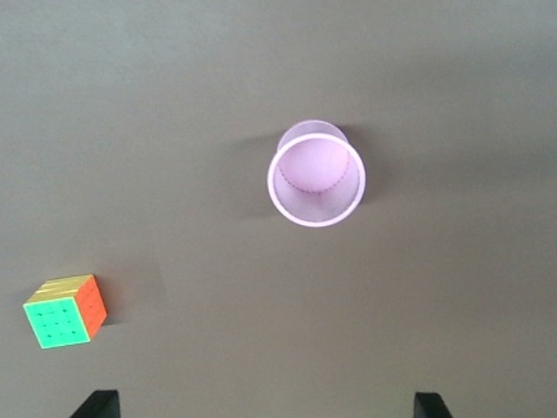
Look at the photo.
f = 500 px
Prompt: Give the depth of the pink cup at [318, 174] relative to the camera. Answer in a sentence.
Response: I'd say 55.1 cm.

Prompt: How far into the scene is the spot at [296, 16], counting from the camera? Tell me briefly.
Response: Close to 51.2 cm.

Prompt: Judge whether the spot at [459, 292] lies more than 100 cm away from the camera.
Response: no

